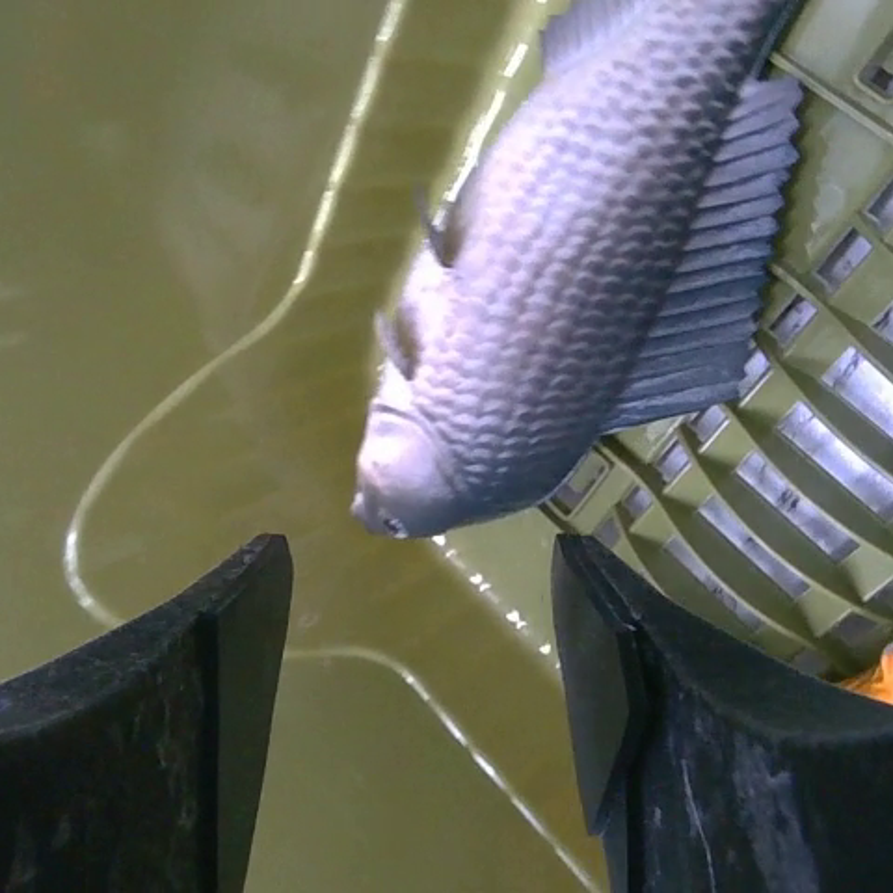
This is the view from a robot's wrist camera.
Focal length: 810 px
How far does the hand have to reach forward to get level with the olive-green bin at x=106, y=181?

5.6 cm along the approach axis.

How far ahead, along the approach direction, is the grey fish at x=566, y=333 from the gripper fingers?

Approximately 4.9 cm.

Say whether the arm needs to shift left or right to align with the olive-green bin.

It's left for the olive-green bin.

